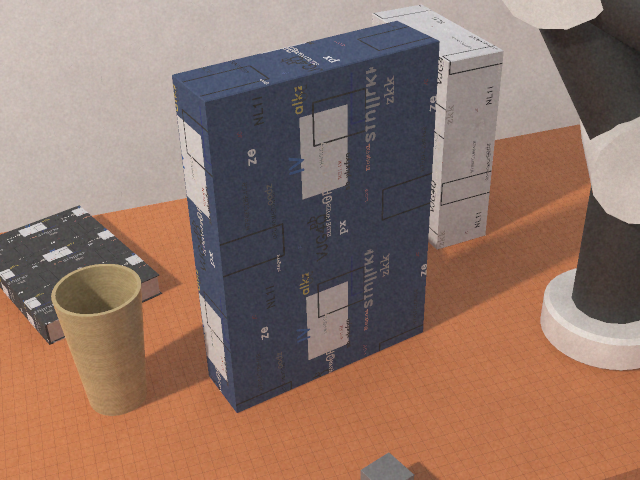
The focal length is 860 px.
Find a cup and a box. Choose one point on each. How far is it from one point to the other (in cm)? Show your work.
Cup: pixel (105, 334), depth ≈ 65.5 cm
Box: pixel (309, 204), depth ≈ 64.6 cm
Offset in the image plane ≈ 18.3 cm
Depth offset = 65.5 - 64.6 = 0.9 cm
Straight-line distance = √(offset in the image plane² + depth offset²) = √(18.3² + 0.9²) = 18.3 cm
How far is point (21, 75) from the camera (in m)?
1.01
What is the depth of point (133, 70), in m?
1.06
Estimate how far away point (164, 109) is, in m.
1.10
